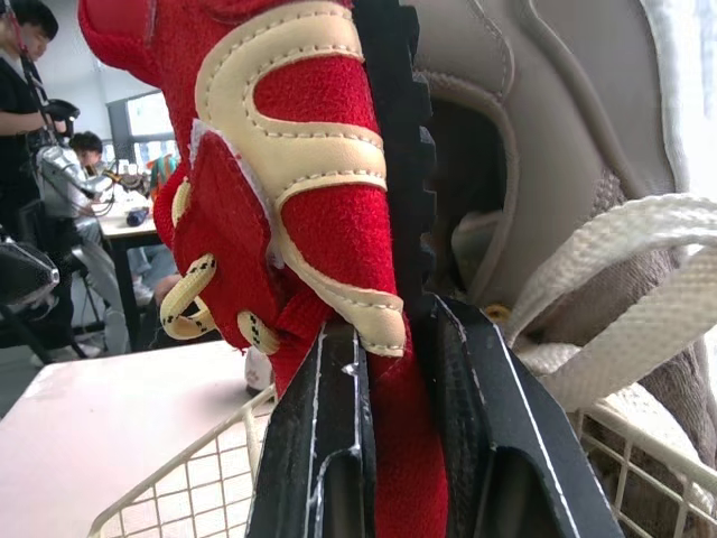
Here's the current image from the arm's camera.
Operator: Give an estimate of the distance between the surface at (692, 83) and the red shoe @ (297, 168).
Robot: 0.099 metres.
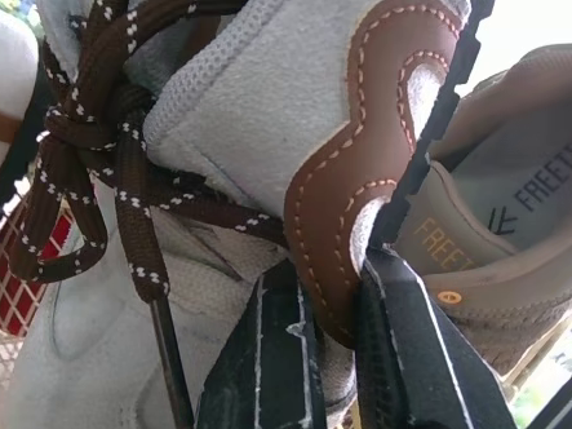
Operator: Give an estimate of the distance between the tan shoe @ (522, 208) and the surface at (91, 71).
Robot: 0.161 metres.
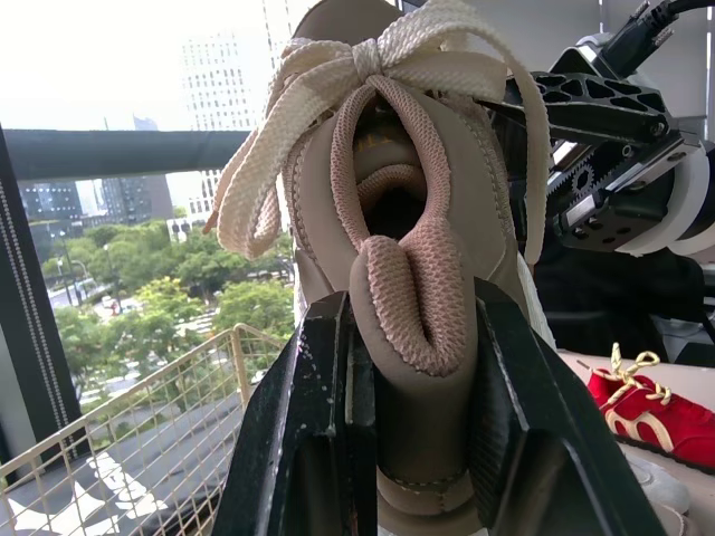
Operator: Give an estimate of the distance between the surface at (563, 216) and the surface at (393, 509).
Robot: 0.173 metres.
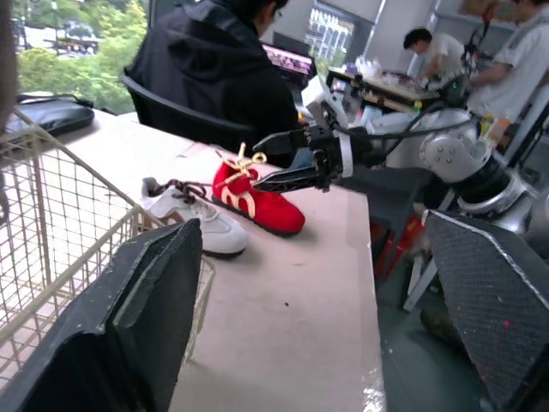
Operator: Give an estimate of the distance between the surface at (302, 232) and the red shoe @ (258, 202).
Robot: 0.090 metres.
